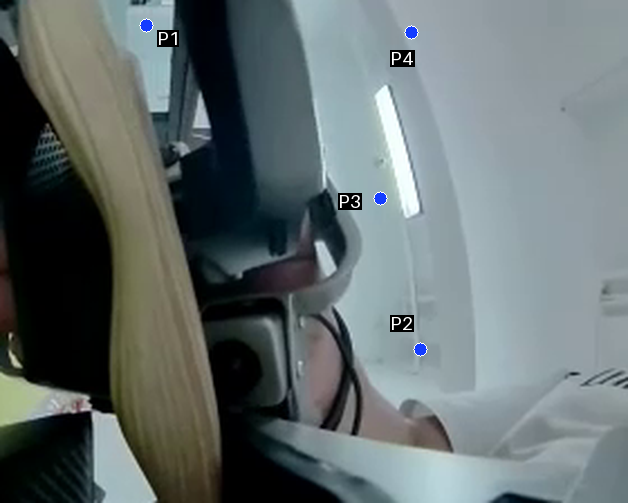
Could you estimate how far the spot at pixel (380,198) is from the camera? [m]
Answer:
From the viewpoint of this photo, the spot at pixel (380,198) is 3.45 m away.
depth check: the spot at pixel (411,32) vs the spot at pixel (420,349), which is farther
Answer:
Between the spot at pixel (411,32) and the spot at pixel (420,349), the more distant from the lens is the spot at pixel (420,349).
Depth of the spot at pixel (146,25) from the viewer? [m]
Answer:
The range from the camera to the spot at pixel (146,25) is 3.01 m.
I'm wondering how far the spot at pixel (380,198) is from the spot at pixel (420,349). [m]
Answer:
Straight-line distance, the spot at pixel (420,349) to the spot at pixel (380,198): 1.39 m.
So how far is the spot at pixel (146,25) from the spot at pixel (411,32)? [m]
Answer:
A string stretched from the spot at pixel (146,25) to the spot at pixel (411,32) would measure 2.92 m.
